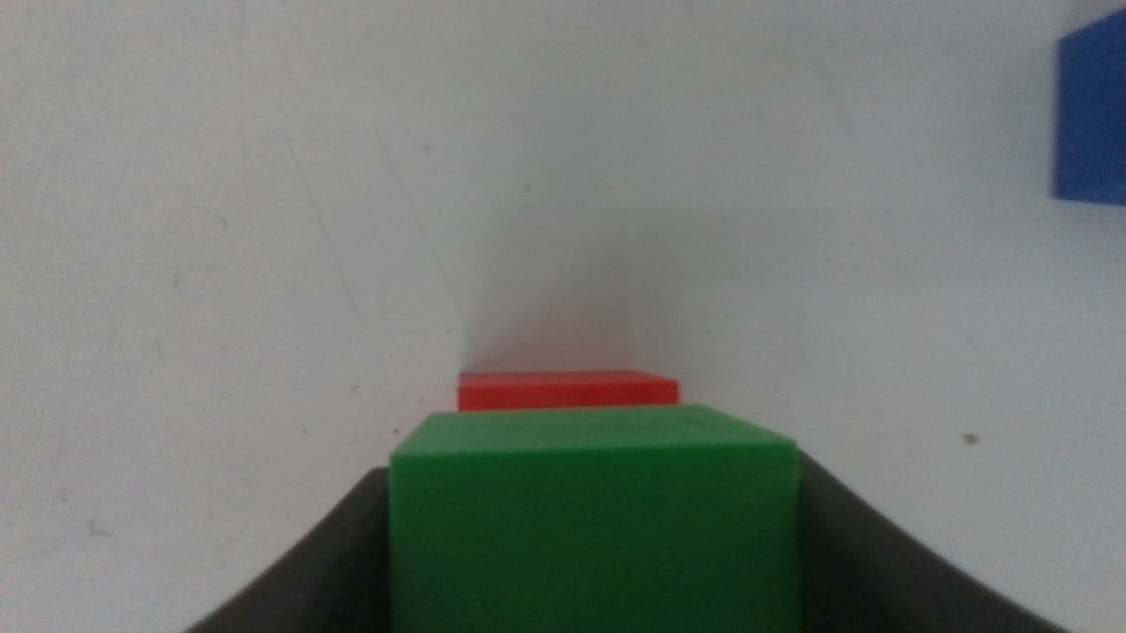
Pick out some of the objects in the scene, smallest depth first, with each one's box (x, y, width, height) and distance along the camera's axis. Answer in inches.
- red block: [457, 371, 222, 40]; 8.3 in
- blue block: [1054, 11, 72, 195]; 9.0 in

